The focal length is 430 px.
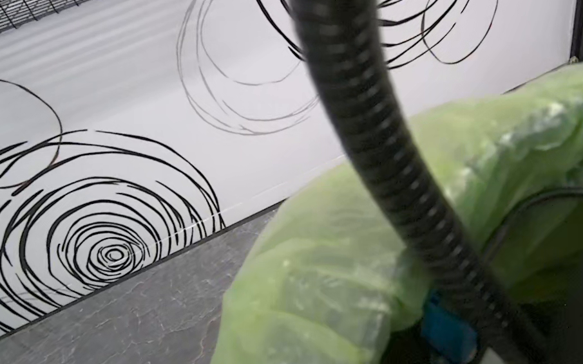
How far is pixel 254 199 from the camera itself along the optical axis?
2.047 feet

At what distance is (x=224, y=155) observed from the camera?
58.4 centimetres

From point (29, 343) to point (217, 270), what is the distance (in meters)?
0.235

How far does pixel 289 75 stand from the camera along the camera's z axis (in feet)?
1.835

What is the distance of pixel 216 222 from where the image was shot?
62.4 cm

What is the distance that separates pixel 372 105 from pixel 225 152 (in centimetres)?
53.7

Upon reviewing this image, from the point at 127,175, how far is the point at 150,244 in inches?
3.96

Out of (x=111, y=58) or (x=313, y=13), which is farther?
(x=111, y=58)

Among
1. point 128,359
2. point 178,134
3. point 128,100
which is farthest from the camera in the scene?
point 178,134

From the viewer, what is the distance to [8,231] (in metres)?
0.545

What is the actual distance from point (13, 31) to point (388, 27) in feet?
1.359

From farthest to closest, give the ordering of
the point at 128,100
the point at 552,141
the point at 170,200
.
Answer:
the point at 170,200, the point at 128,100, the point at 552,141

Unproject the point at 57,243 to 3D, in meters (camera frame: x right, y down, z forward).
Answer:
(-0.287, 0.074, 0.569)

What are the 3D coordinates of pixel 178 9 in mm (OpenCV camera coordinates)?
(-118, -172, 490)

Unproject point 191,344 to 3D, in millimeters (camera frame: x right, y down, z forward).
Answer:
(-103, 162, 462)

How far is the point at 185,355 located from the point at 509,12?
603 millimetres

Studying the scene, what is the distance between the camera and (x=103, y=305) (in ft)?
1.801

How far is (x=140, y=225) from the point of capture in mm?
593

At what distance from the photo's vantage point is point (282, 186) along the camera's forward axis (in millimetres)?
628

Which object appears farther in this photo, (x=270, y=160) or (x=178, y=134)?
(x=270, y=160)

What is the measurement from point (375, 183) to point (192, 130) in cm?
51.5

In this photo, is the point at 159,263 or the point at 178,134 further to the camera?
the point at 159,263

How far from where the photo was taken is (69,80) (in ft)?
1.614
